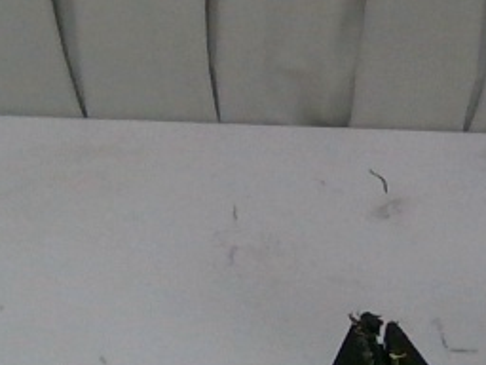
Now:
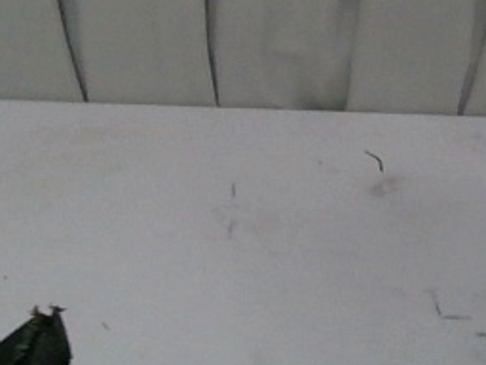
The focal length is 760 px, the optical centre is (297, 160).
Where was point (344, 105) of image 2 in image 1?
[348, 121]
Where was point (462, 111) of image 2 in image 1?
[468, 127]
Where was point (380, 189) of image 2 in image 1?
[385, 211]
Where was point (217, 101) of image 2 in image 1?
[218, 117]
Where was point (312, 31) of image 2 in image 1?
[315, 47]
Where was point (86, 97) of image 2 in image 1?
[85, 113]
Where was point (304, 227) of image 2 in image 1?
[307, 252]
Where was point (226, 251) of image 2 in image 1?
[227, 279]
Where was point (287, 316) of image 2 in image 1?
[289, 349]
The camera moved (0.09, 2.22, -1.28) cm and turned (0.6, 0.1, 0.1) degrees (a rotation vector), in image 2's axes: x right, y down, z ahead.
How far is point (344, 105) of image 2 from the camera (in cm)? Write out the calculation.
In image 1: (348, 121)
Lens distortion: small
Without the rotation = (348, 121) rotated by (-0.6, -0.1, -0.1) degrees = (347, 129)
Disparity in y = 129 - 105 = 24 px
Pixels from centre = 129 - 160 = -31 px
Depth = (focal length * move down - pixels from centre * move ahead) / disparity = (760 * 2.22 - (-31) * (-1.28)) / 24 = (1687.2 - 39.68) / 24 = 1647.52 / 24 = 68.6 cm
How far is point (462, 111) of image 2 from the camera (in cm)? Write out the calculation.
In image 1: (468, 127)
Lens distortion: small
Without the rotation = (468, 127) rotated by (-0.6, -0.1, -0.1) degrees = (466, 135)
Disparity in y = 135 - 111 = 24 px
Pixels from centre = 135 - 160 = -25 px
Depth = (focal length * move down - pixels from centre * move ahead) / disparity = (760 * 2.22 - (-25) * (-1.28)) / 24 = (1687.2 - 32) / 24 = 1655.2 / 24 = 69.0 cm
